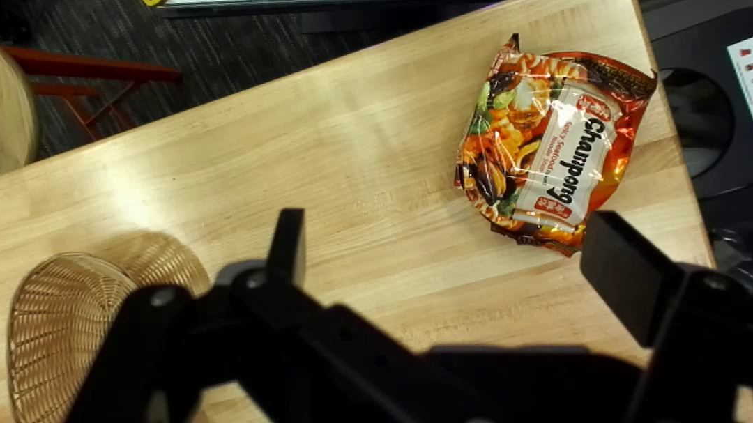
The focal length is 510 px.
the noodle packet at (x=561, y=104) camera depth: 0.41 meters
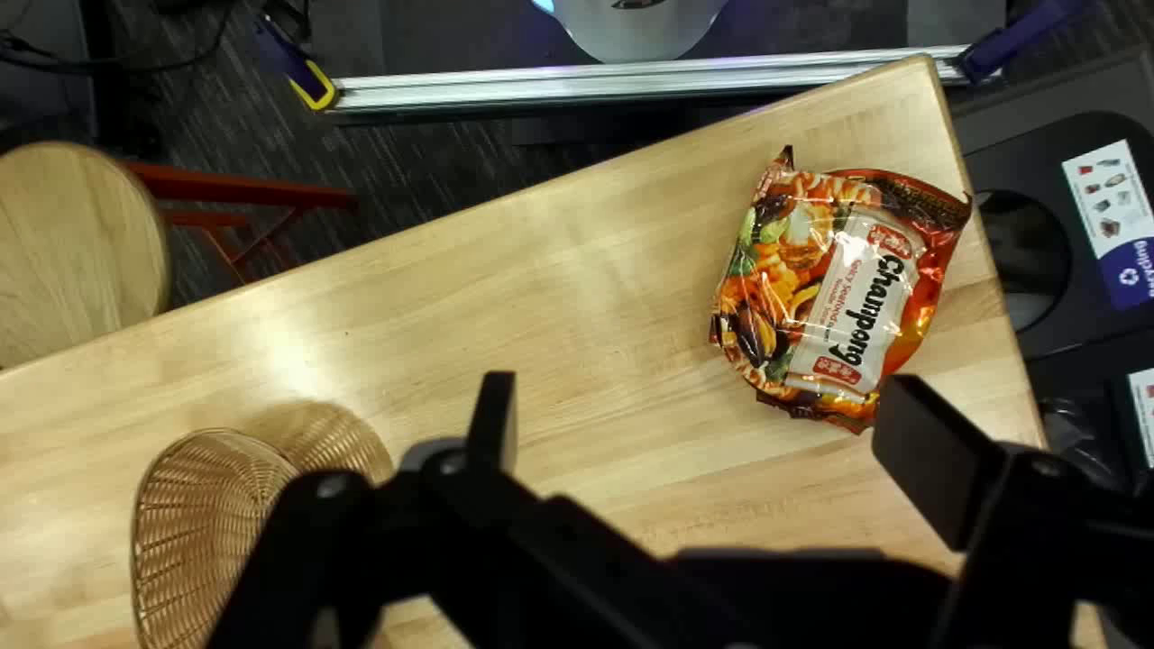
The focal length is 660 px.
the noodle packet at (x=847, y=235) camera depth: 0.41 meters
